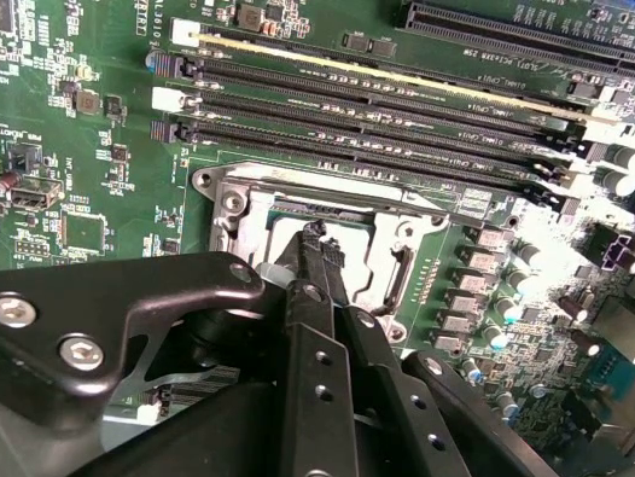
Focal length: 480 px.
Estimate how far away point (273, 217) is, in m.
0.185
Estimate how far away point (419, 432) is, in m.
0.084
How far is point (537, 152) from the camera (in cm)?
17.7
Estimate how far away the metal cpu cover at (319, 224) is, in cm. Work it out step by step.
Actual size ≈ 9.4 cm
Opposite edges: (194, 174), (413, 262)
Size in the image = sqrt((413 - 194)^2 + (262 - 174)^2) = 236 px
Distance = focal length * actual size / size in the image = 480 * 9.4 / 236 = 19.1 cm
